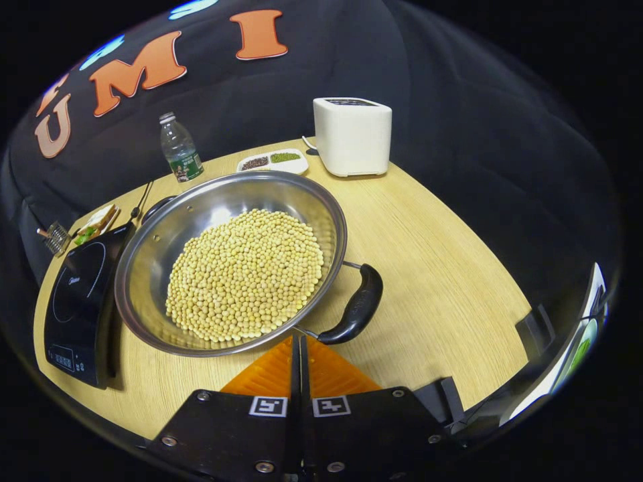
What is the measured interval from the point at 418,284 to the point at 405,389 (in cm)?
16.8

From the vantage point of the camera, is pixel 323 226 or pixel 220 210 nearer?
pixel 323 226

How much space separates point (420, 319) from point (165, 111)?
0.809 metres

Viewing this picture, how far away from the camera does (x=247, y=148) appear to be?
632 mm

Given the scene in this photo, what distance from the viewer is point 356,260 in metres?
0.249

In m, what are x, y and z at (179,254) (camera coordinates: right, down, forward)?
(-0.188, 0.019, 0.240)

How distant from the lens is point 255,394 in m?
0.068

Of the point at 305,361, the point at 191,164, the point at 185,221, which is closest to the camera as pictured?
the point at 305,361

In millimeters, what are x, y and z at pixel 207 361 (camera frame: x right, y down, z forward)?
(-109, 137, 158)

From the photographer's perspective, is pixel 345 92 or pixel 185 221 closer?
pixel 185 221

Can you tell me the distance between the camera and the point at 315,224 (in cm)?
24.0

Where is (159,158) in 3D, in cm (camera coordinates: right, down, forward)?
(-52.0, -31.9, 50.7)

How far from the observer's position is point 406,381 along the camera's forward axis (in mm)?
139

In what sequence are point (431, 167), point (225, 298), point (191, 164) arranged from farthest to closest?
1. point (431, 167)
2. point (191, 164)
3. point (225, 298)

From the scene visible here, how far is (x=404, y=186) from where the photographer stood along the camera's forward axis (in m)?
0.362

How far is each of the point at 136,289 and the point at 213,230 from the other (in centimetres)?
13.8

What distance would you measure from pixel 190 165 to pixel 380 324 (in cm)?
41.3

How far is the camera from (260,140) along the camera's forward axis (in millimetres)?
628

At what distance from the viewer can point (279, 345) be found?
0.121 meters

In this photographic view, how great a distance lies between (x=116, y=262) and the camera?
0.651 feet

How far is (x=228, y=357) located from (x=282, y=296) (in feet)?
0.299

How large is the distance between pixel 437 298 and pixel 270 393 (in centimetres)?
19.7

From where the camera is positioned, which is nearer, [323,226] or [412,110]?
[323,226]
